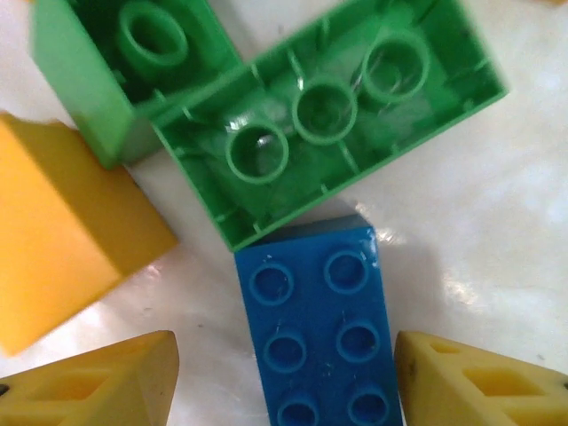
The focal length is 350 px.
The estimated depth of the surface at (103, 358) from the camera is 7.4 centimeters.
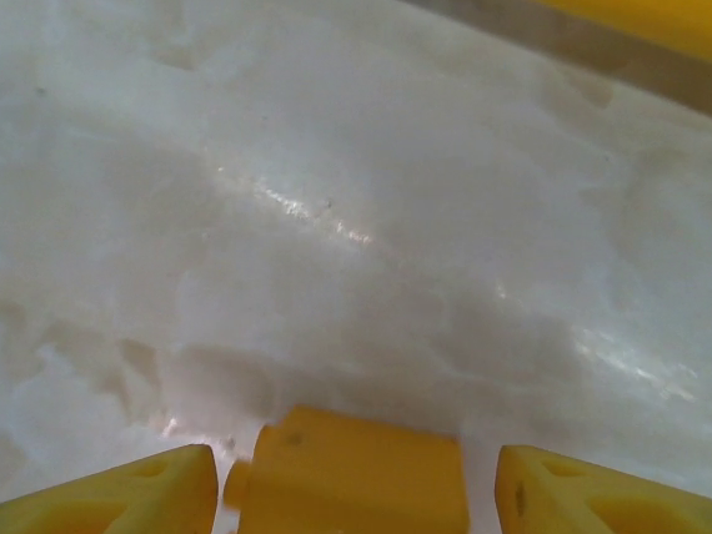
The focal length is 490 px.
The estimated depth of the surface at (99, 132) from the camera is 11.3 centimeters.
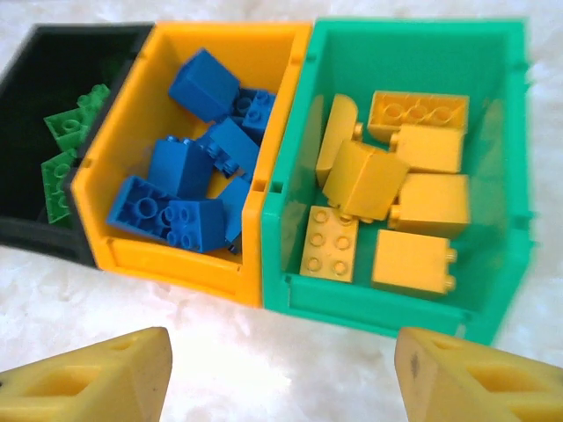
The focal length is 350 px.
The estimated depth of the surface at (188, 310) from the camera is 24.8 centimeters.
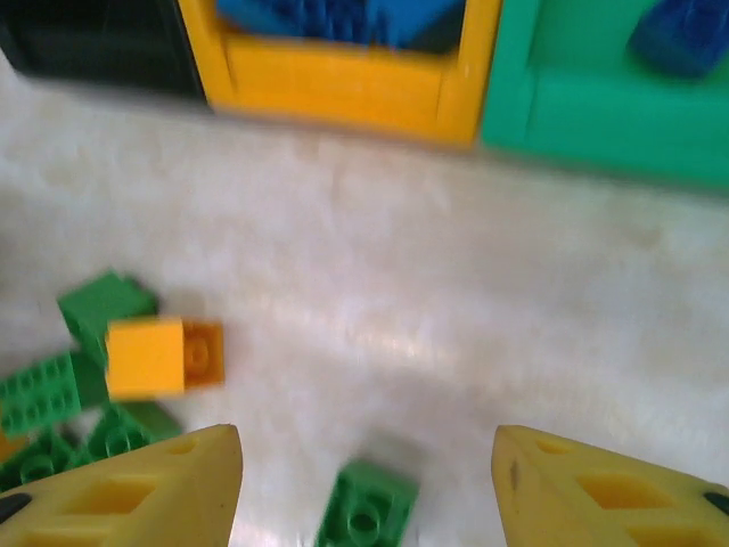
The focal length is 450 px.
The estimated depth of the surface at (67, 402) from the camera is 21.5 centimeters.
